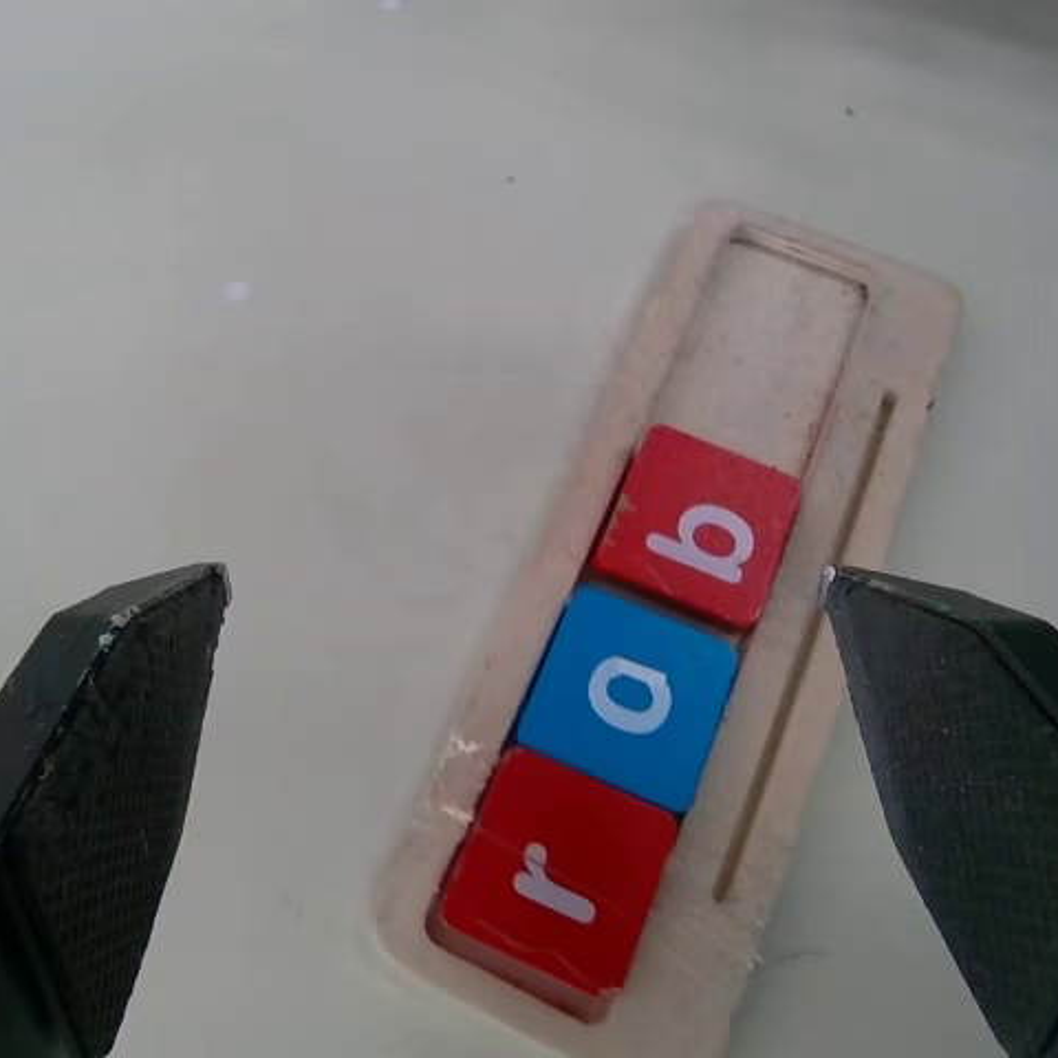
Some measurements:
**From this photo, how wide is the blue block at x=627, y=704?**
3.1 centimeters

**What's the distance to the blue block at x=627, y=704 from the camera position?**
14.7 centimeters

